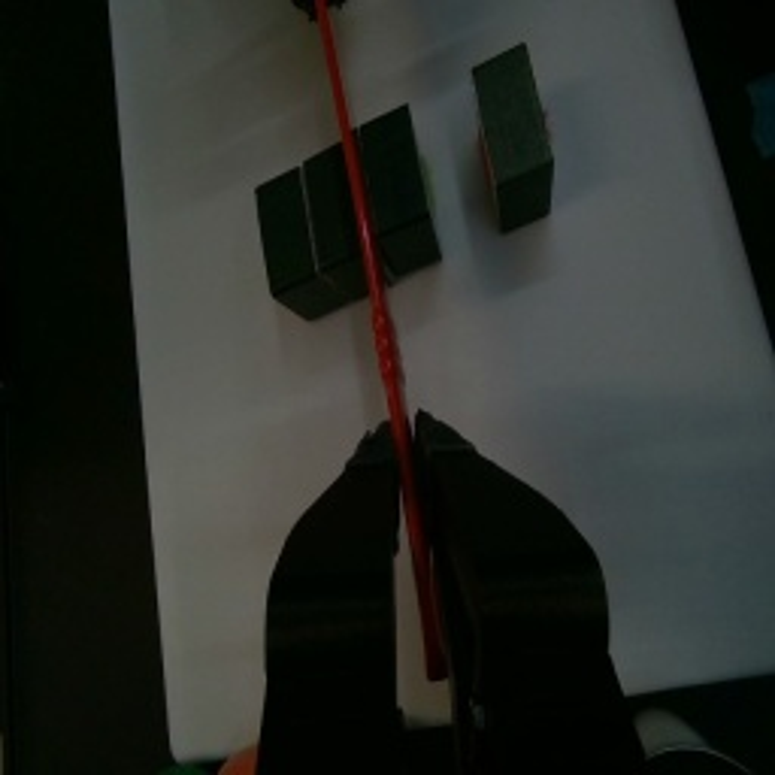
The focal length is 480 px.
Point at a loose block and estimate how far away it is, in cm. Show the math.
Location: (513, 137)
Endpoints: (481, 145), (546, 131)
Apparent size = √((546 - 481)² + (145 - 131)²) = 66 px
True size ≈ 2.2 cm
Depth = focal length × true size / apparent size = 480 × 2.2 / 66 = 16.0 cm
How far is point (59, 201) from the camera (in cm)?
28.9
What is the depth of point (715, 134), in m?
0.181
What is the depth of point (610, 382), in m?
0.183
